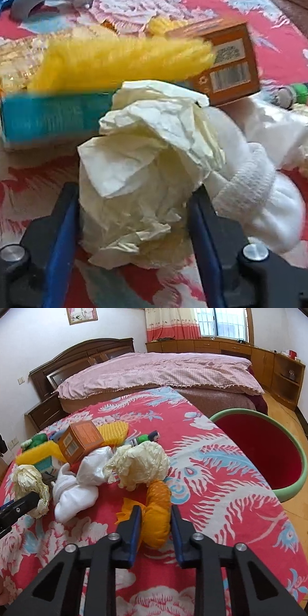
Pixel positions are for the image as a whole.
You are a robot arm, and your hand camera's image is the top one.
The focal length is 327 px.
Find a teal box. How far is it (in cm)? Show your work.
Position in the image: (52, 118)
Edges: (56, 95), (57, 142)
Size in the image = sqrt((57 - 56)^2 + (142 - 95)^2) = 47 px
Actual size: about 1.9 cm
Depth = focal length * actual size / size in the image = 327 * 1.9 / 47 = 13.2 cm
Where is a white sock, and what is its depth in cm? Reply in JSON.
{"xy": [254, 198], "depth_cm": 13.9}
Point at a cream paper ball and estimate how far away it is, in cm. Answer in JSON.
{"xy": [143, 182], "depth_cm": 10.6}
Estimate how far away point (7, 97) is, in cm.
12.2
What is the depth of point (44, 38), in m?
0.199
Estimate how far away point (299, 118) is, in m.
0.164
